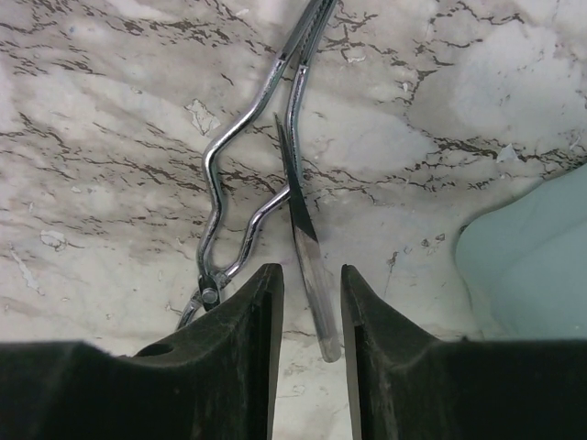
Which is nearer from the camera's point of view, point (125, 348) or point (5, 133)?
point (5, 133)

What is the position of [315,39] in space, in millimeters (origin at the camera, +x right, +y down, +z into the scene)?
(8, -59, 130)

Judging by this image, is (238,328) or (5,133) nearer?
(238,328)

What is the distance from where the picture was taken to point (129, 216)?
0.147m

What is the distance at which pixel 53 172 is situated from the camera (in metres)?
0.136

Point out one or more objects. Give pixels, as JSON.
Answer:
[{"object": "thin clear rod", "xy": [312, 275]}]

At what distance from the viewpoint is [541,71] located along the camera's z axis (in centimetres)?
14.7

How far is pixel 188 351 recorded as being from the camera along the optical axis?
0.234 feet

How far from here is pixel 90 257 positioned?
0.151 m

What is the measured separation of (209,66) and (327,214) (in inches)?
2.71

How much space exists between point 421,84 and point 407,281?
0.088m

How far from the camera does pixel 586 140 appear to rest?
0.537 ft

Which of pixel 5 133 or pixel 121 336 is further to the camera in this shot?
pixel 121 336

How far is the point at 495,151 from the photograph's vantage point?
159mm

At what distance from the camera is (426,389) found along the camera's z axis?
36 mm

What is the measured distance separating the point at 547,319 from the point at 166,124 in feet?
0.454

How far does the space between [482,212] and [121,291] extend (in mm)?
155

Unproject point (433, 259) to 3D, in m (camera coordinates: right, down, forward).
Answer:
(0.065, 0.018, 0.179)
